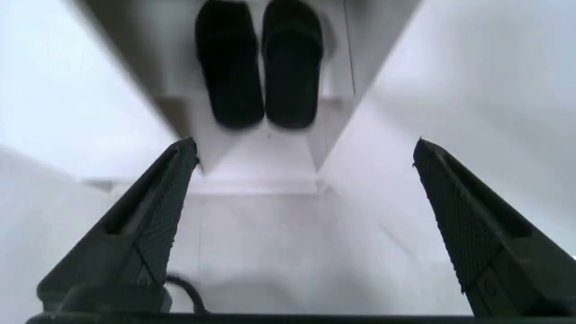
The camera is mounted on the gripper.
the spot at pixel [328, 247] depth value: 846 millimetres.
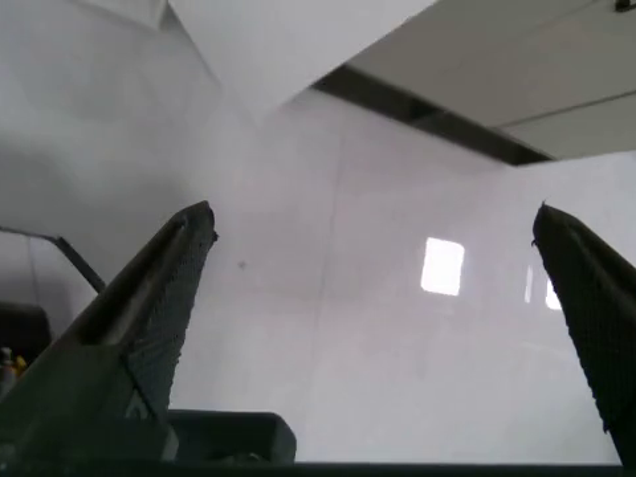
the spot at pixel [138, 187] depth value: 896 millimetres.
